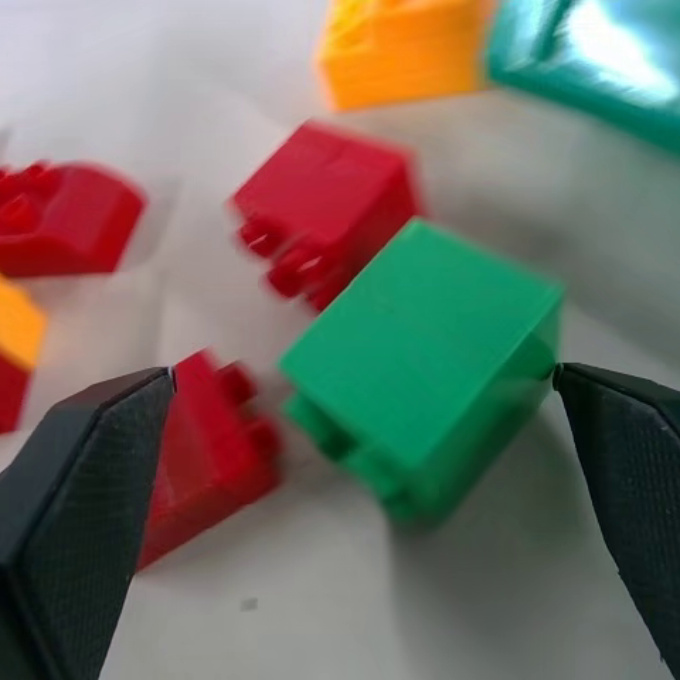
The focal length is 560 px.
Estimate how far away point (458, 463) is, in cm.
9.0
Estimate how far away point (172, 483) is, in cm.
10.0
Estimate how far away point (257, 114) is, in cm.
17.5
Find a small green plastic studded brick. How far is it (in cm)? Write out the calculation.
Location: (422, 369)
Opposite edges: (340, 465), (515, 266)
Span in the image = √((515 − 340)² + (465 − 266)²) = 265 px
Real span ≈ 4.5 cm
Depth = focal length × real span ÷ span in the image = 560 × 4.5 ÷ 265 = 9.5 cm
